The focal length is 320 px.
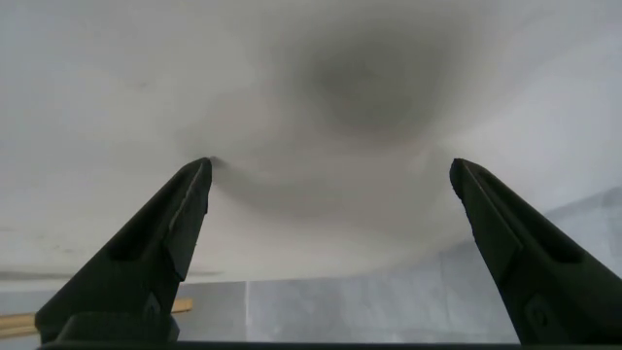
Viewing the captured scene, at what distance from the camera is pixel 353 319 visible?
2.406ft

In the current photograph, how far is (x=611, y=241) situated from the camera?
50.4 cm

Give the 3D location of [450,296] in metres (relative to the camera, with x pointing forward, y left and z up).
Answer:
(0.625, -0.280, -0.245)

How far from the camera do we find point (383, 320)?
69.2 cm

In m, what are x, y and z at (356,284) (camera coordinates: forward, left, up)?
(0.751, -0.111, -0.265)

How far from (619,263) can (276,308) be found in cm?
72.2

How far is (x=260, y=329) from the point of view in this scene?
2.868ft

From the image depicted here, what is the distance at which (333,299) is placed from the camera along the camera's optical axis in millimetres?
772

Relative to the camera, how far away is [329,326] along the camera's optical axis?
76.3 cm

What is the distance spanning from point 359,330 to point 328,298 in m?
0.101

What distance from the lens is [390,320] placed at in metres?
0.684

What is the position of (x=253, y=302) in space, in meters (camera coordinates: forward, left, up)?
(0.892, 0.158, -0.367)

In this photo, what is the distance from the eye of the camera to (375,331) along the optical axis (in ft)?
2.286

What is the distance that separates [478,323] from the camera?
0.587 metres
